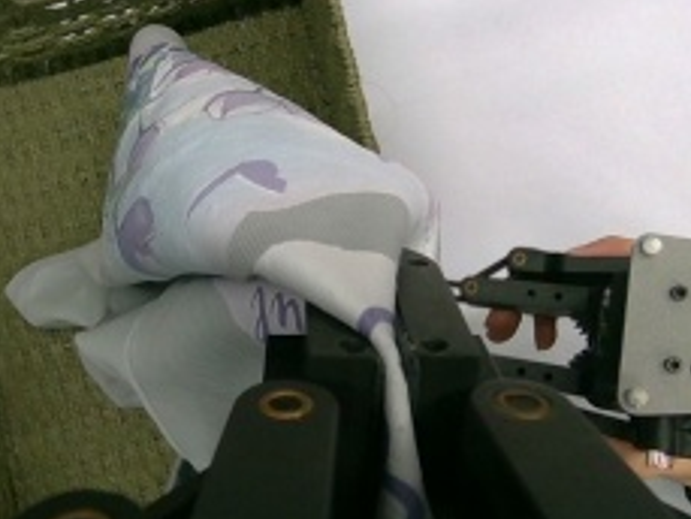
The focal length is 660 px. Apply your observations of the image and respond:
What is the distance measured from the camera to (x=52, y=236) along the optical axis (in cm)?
40.0

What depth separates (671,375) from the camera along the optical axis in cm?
21.2

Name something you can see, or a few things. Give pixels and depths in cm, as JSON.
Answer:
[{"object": "cloth", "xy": [264, 203], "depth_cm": 11.0}]

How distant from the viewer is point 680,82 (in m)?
0.445

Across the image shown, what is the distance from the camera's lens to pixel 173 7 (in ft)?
1.258

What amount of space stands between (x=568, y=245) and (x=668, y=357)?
227 millimetres

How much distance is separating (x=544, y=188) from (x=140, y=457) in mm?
309

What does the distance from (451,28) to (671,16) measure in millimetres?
147

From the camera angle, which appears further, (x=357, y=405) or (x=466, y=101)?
(x=466, y=101)

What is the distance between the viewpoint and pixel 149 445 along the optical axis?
1.304ft

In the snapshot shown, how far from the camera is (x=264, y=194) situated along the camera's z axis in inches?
4.40

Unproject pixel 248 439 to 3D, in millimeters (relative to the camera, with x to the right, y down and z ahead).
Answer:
(-10, 18, 66)

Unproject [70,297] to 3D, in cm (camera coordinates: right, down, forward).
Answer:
(-16.5, 2.3, 37.9)

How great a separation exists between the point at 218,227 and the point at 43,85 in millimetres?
356

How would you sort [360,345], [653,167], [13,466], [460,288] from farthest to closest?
[653,167] → [13,466] → [460,288] → [360,345]

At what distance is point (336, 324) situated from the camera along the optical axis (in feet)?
0.303

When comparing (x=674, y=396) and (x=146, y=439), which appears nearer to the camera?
(x=674, y=396)

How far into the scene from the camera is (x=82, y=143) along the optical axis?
1.325 feet
